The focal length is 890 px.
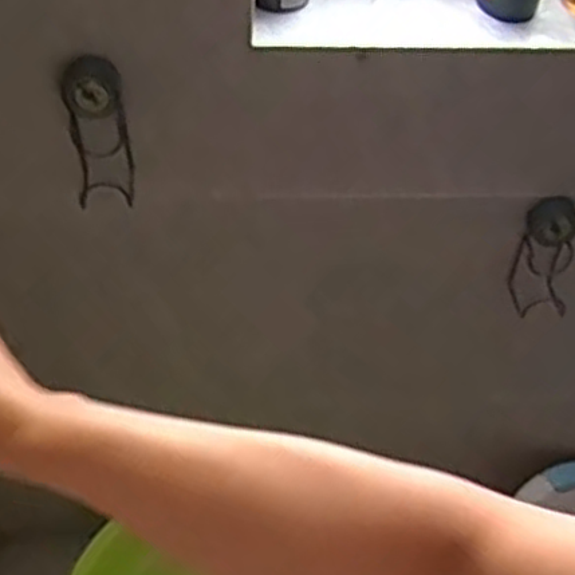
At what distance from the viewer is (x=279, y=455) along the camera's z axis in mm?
383

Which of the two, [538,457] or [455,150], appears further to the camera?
[538,457]

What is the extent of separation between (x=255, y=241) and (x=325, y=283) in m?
0.112

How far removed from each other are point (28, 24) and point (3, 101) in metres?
0.100

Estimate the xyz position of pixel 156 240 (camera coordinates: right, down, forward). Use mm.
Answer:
(-159, -57, 1068)

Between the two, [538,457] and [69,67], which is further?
[538,457]

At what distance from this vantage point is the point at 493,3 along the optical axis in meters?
0.950

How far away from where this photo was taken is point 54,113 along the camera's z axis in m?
0.929

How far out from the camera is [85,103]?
2.819 feet

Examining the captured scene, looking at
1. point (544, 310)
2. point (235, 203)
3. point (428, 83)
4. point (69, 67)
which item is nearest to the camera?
point (69, 67)

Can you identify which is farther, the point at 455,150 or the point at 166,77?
the point at 455,150

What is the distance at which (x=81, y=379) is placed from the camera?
1189 mm

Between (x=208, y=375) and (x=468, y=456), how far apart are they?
42.9 centimetres

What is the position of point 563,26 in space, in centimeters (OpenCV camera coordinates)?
(29.2, -27.7, 94.8)

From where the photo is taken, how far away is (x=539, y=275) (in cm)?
111.1

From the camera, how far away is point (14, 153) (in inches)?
37.93

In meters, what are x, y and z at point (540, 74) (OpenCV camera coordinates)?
(0.265, -0.223, 0.938)

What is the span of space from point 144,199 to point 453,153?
355 mm

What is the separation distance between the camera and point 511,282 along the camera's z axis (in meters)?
1.115

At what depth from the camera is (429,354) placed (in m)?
1.201

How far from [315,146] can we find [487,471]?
684 mm

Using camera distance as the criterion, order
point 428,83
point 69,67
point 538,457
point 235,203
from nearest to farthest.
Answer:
point 69,67
point 428,83
point 235,203
point 538,457
